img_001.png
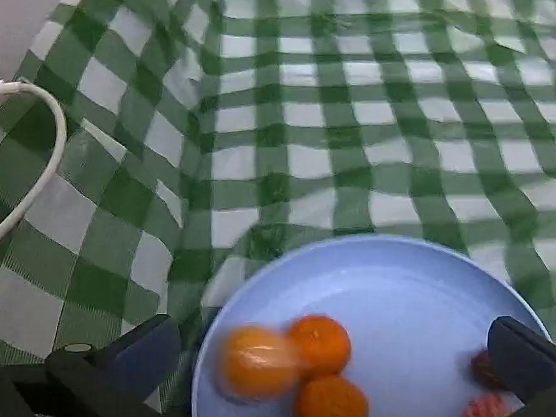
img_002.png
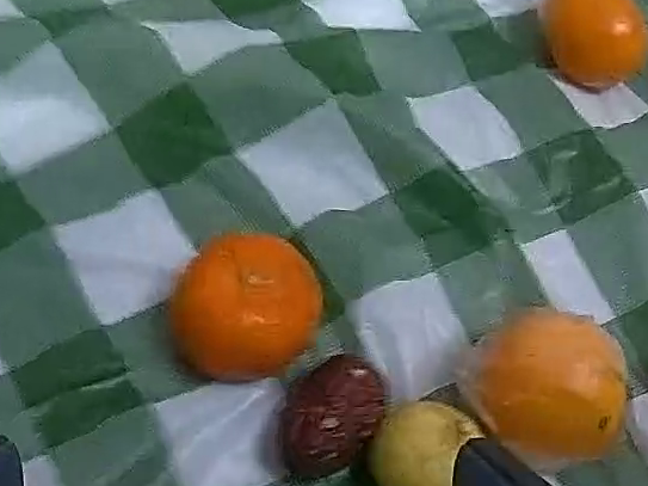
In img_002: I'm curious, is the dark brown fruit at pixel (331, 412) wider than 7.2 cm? No.
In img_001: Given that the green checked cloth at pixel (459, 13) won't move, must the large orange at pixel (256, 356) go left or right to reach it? right
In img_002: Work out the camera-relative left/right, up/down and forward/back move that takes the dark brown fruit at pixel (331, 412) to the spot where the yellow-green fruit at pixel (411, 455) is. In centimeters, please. right: 1.8, down: 0.9, back: 0.7
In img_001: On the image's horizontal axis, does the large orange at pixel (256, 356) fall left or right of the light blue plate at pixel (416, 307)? left
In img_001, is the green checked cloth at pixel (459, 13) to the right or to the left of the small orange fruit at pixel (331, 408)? right
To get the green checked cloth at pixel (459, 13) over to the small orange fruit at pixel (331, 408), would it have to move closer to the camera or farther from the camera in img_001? closer
